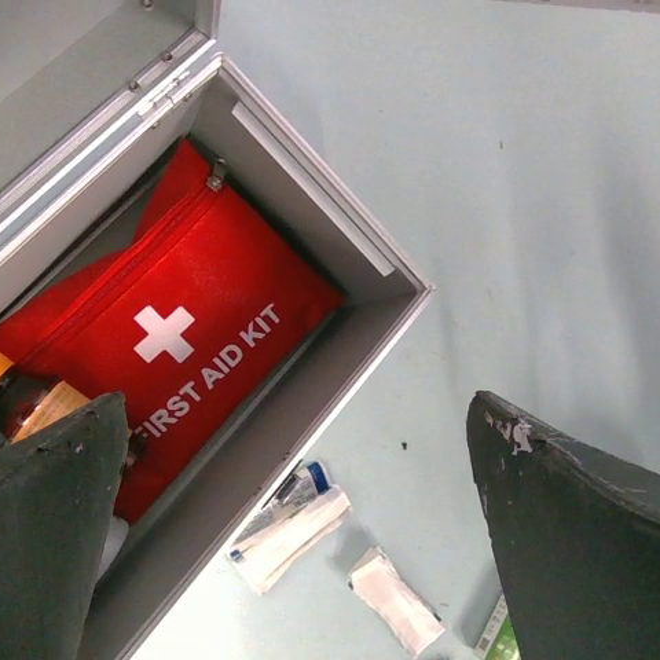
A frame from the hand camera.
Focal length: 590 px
Straight-line range from the fingertips to the red pouch: 7.8 inches.
